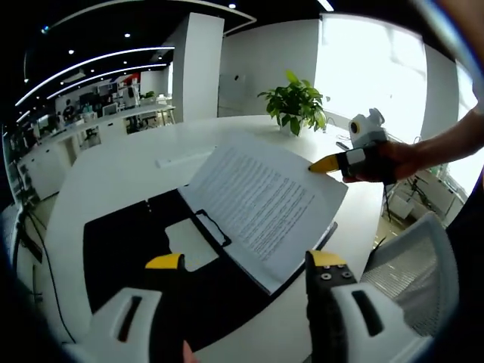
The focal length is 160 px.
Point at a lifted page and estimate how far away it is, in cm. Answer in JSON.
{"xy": [261, 205], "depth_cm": 26.1}
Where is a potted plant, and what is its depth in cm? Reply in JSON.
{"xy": [295, 106], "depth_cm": 73.8}
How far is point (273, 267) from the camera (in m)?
0.209
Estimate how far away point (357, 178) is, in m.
0.239
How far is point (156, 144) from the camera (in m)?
0.637
